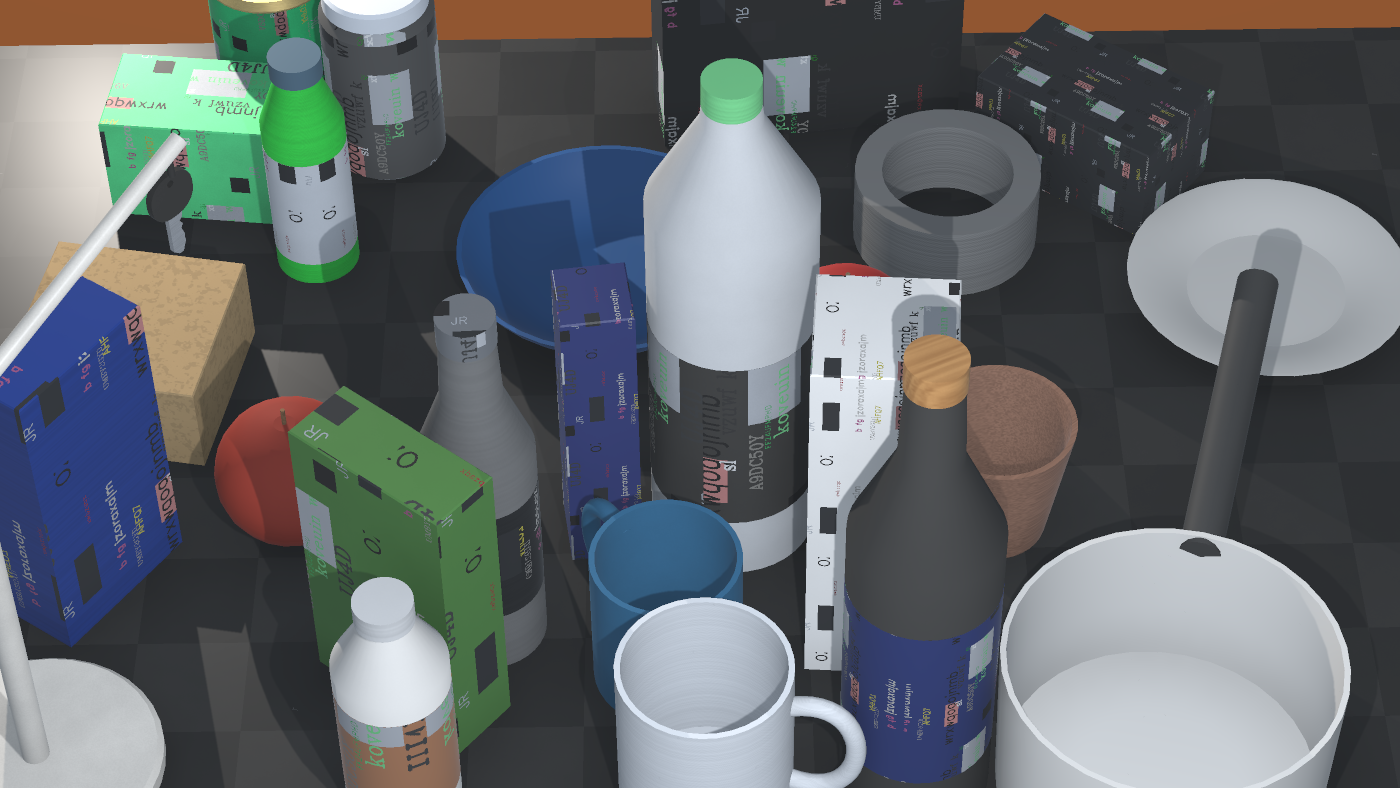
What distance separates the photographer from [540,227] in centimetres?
201.3

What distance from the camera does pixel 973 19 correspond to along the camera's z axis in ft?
7.977

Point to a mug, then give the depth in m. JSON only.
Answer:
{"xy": [716, 691], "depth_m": 1.743}

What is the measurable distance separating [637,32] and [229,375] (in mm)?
608

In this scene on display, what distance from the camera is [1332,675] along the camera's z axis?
169.8 centimetres

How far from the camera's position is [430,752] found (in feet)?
5.527

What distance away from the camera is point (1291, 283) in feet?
6.506

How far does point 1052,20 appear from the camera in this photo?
80.80 inches

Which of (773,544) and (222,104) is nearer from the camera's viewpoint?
(773,544)

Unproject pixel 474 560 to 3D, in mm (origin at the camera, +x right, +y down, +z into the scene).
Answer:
(-110, 81, 1676)

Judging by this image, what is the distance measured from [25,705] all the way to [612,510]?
12.24 inches

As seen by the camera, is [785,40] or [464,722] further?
[785,40]

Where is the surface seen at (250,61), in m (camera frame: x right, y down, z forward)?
(-0.265, -0.196, 2.030)

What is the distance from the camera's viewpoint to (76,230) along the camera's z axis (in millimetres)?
2029

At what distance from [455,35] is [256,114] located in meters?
0.463

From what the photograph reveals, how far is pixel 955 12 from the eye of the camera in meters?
2.029

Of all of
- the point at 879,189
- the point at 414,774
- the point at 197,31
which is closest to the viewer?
the point at 414,774

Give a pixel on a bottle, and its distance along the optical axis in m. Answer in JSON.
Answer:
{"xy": [733, 317], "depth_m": 1.701}

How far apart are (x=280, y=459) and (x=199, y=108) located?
0.285 metres
